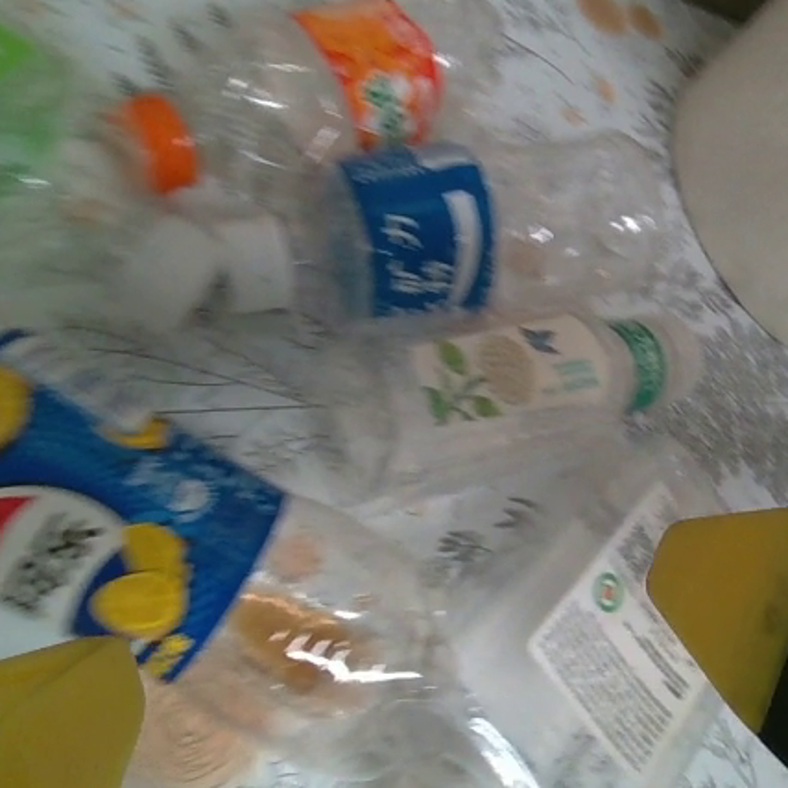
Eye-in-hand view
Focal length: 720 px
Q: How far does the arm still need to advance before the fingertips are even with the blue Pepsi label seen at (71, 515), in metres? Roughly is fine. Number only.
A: 0.06
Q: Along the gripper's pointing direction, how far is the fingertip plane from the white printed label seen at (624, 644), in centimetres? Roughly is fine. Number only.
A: 11
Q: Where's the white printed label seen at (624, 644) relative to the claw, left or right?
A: right
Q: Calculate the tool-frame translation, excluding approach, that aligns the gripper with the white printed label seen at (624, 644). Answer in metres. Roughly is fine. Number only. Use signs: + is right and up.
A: [0.04, -0.10]
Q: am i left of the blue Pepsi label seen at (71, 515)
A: no
